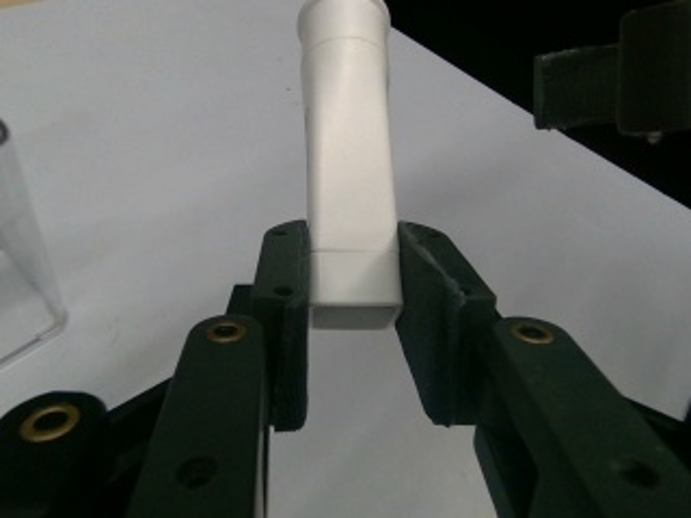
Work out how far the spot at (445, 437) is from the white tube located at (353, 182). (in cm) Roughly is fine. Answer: Just about 13 centimetres.
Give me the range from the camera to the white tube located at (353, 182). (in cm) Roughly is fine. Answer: The camera is 9 centimetres from the white tube located at (353, 182).
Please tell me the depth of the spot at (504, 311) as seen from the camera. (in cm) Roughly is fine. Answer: Around 23 centimetres.
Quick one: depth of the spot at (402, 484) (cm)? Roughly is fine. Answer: Approximately 17 centimetres.
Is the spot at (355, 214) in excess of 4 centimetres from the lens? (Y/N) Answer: Y
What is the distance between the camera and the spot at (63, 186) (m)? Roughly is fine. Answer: I'd estimate 0.21 metres.
